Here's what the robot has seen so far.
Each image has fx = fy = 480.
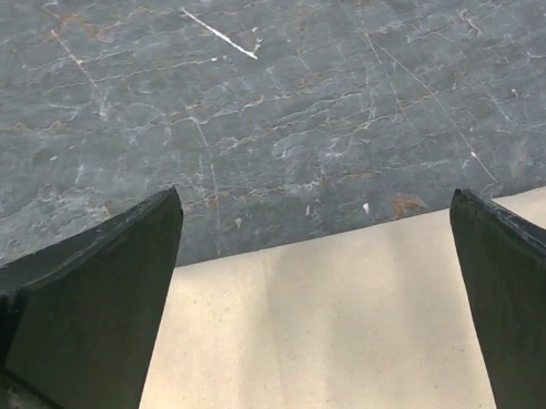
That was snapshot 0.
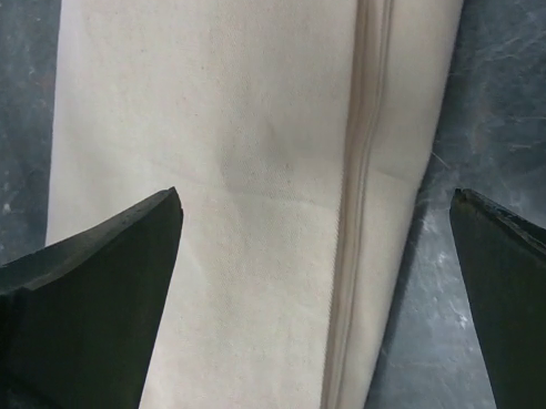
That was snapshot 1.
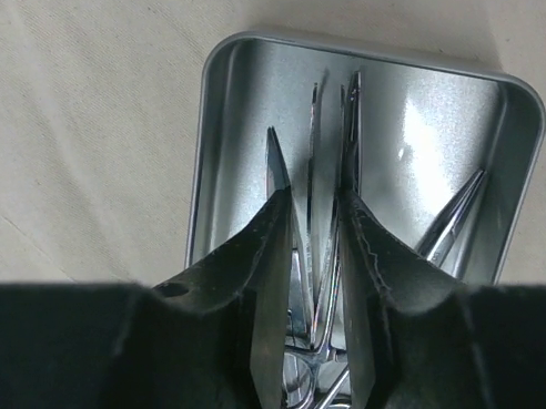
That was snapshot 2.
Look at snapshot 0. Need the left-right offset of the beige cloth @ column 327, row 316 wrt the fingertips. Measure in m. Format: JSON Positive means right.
{"right_m": 0.005}
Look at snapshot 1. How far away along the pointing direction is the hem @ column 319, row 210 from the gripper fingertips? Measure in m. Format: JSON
{"answer_m": 0.010}
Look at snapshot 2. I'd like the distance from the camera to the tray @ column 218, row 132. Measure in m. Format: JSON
{"answer_m": 0.152}
